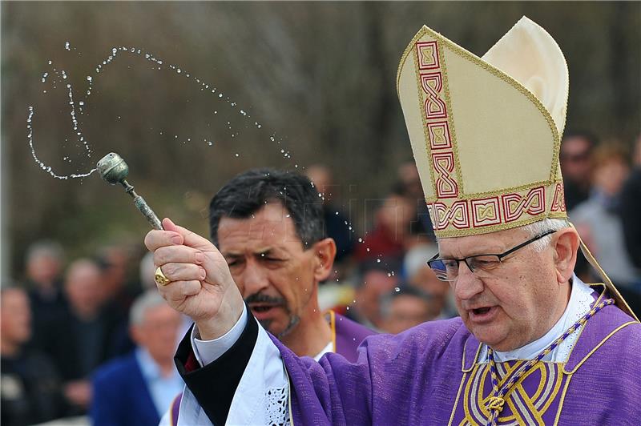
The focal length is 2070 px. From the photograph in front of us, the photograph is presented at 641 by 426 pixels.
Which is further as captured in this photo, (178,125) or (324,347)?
(178,125)

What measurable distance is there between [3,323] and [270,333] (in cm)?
891

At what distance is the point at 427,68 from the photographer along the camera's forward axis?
5.89 m

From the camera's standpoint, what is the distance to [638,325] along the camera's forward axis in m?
5.97

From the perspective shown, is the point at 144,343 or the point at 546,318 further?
the point at 144,343

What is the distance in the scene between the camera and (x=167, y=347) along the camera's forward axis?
39.7ft

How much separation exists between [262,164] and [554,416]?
8421 mm

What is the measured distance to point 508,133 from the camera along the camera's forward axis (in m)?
5.85

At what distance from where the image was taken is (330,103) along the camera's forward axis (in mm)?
26844

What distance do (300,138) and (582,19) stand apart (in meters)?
7.39

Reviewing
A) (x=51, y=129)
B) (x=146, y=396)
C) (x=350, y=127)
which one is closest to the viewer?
(x=146, y=396)

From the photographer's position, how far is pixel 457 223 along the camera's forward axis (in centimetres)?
590

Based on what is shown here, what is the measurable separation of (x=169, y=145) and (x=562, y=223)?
1568 cm

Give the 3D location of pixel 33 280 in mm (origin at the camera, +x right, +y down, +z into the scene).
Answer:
(-2887, 680, 20828)

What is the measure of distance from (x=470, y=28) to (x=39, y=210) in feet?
26.1

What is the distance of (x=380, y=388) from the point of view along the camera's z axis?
253 inches

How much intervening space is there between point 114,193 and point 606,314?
24.0 meters

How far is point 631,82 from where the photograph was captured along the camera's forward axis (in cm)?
2614

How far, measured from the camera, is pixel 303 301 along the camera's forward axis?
729 centimetres

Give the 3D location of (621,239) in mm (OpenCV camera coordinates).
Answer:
(2119, 189, 14594)

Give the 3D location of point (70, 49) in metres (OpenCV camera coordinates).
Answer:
(-0.82, -0.54, 6.79)

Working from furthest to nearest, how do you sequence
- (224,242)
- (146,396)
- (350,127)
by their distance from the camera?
1. (350,127)
2. (146,396)
3. (224,242)

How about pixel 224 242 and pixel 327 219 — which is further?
pixel 327 219
